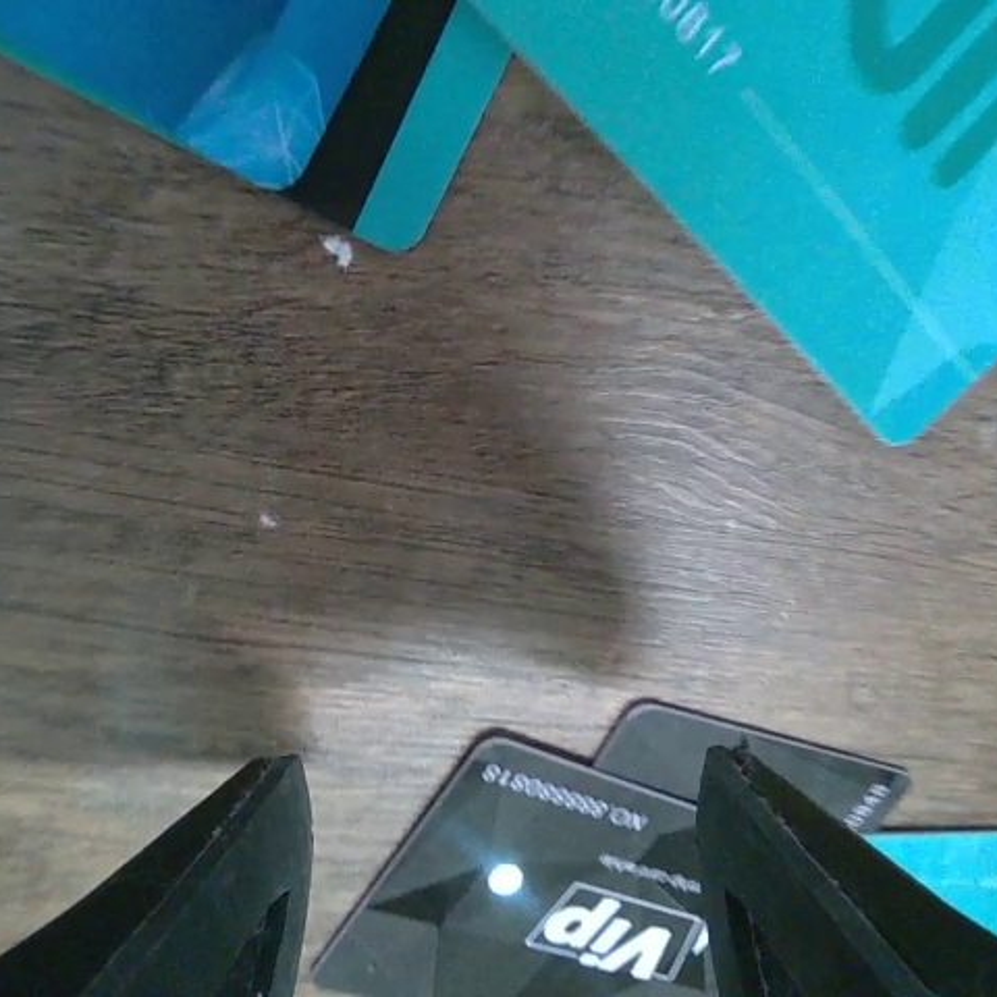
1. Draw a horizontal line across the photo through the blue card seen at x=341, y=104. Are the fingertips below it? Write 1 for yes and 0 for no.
1
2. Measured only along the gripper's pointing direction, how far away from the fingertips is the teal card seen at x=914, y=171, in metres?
roughly 0.015 m
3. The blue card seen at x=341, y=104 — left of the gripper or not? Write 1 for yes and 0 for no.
1
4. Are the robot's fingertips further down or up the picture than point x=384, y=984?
up
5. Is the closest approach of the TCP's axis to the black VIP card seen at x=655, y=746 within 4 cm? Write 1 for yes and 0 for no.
1
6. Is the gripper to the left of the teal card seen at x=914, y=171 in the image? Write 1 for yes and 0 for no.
1
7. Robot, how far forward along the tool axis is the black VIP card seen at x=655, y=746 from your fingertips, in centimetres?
roughly 1.7 cm
